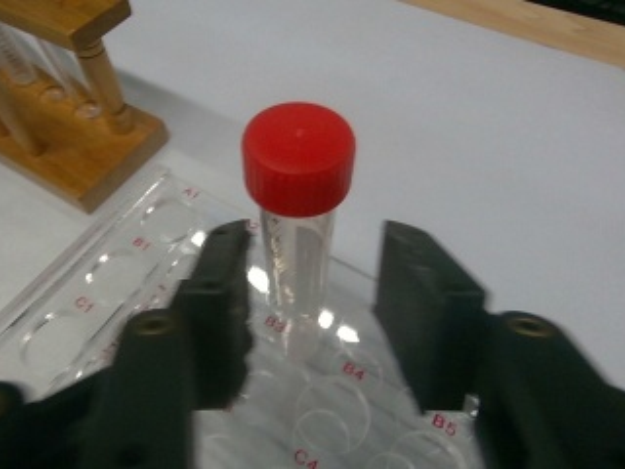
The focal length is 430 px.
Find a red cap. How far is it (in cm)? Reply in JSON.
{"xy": [297, 139], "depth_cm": 7.5}
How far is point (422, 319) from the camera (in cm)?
7.7
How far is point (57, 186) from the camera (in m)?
0.22
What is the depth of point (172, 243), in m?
0.13
